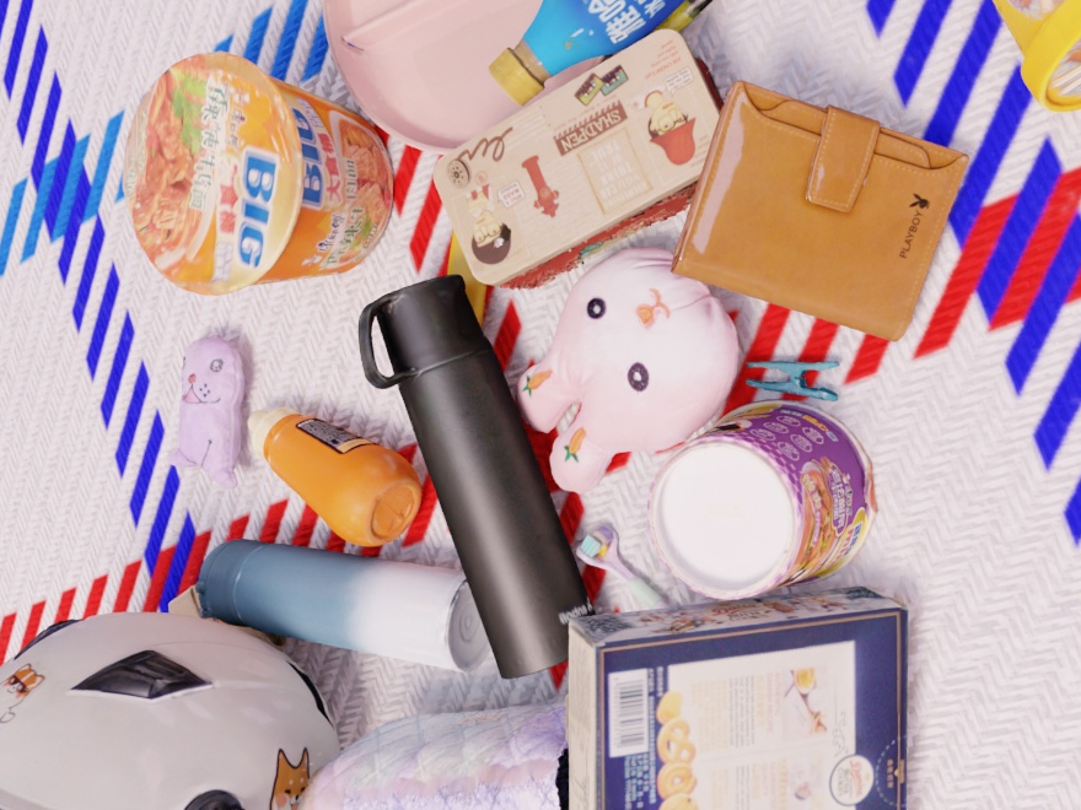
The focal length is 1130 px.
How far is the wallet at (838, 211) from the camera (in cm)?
59.3
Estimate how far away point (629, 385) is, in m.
0.642
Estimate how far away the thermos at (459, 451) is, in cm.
68.8
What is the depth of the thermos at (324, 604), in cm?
76.4
